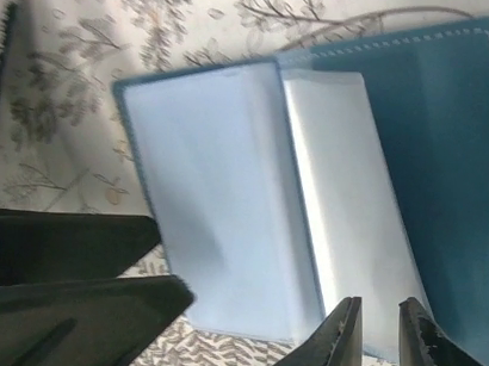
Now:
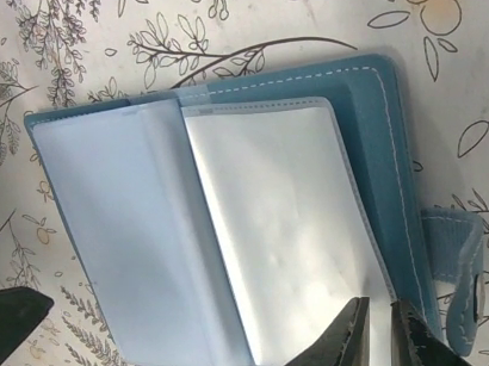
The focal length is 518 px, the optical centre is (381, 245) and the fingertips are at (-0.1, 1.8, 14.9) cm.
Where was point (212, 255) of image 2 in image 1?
[298, 222]
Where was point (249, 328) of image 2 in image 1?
[327, 296]
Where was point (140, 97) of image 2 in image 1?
[240, 60]
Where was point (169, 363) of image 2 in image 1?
[234, 328]
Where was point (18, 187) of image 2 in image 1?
[94, 146]
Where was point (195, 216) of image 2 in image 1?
[284, 181]
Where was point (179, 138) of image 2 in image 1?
[276, 102]
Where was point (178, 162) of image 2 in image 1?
[273, 125]
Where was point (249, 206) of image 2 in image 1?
[340, 174]
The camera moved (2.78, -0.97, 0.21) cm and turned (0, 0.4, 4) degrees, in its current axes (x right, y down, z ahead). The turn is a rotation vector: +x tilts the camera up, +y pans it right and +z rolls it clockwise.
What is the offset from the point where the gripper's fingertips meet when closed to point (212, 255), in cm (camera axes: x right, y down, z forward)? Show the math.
In image 1: (298, 222)
Lens distortion: small
Corrected for the turn = (298, 222) rotated by (0, -0.4, -4) degrees = (293, 228)
Shift in x = 293 - 212 = 81 px
Pixels from centre = 293 - 381 = -88 px
Depth = (focal length * move right - pixels from centre * move ahead) / shift = (518 * 2.78 - (-88) * 0.21) / 81 = (1440.04 - (-18.48)) / 81 = 1458.52 / 81 = 18.0 cm
Right of the camera = (x - centre x) * depth / focal length = (212 - 381) * 18.0 / 518 = -5.9 cm
Down from the camera = (y - centre y) * depth / focal length = (255 - 245) * 18.0 / 518 = 0.3 cm
Offset = (right, down, depth) - fingertips = (-5.9, 0.3, 18.0) - (-0.1, 1.8, 14.9) = (-5.8, -1.5, 3.1) cm
Between the fingers? no
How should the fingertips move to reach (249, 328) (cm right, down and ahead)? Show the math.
In image 1: (327, 296)
Lens distortion: small
Corrected for the turn = (327, 296) rotated by (0, -0.4, -4) degrees = (327, 300)
Shift in x = 327 - 249 = 78 px
Pixels from centre = 327 - 381 = -54 px
Depth = (focal length * move right - pixels from centre * move ahead) / shift = (518 * 2.78 - (-54) * 0.21) / 78 = (1440.04 - (-11.34)) / 78 = 1451.38 / 78 = 18.6 cm
Right of the camera = (x - centre x) * depth / focal length = (249 - 381) * 18.6 / 518 = -4.7 cm
Down from the camera = (y - centre y) * depth / focal length = (328 - 245) * 18.6 / 518 = 3.0 cm
Offset = (right, down, depth) - fingertips = (-4.7, 3.0, 18.6) - (-0.1, 1.8, 14.9) = (-4.6, 1.2, 3.7) cm
Between the fingers? no
